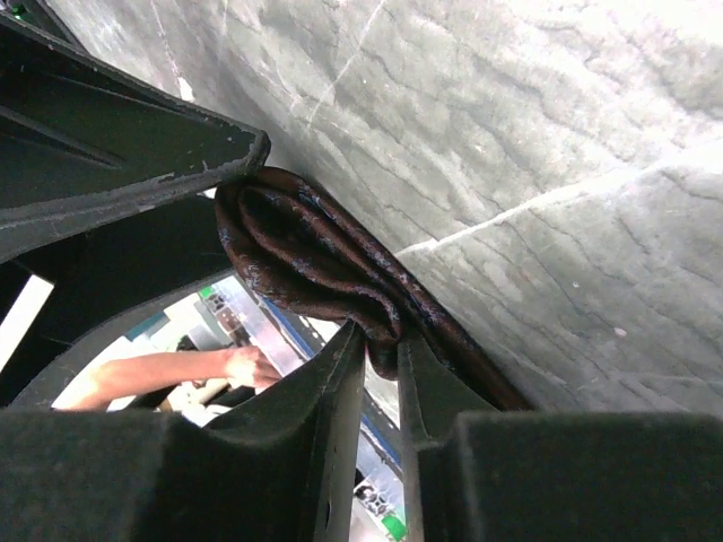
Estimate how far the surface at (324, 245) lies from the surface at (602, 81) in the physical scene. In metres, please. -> Just about 0.101 m.
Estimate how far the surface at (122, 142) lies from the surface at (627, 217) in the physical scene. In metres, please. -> Just about 0.126 m.
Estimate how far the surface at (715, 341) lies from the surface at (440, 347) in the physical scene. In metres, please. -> Just about 0.074 m.
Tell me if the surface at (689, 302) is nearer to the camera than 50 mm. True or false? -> False
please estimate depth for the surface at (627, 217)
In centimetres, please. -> It's 6.2 cm away.
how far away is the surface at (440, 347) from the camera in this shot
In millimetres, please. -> 130 mm, roughly.
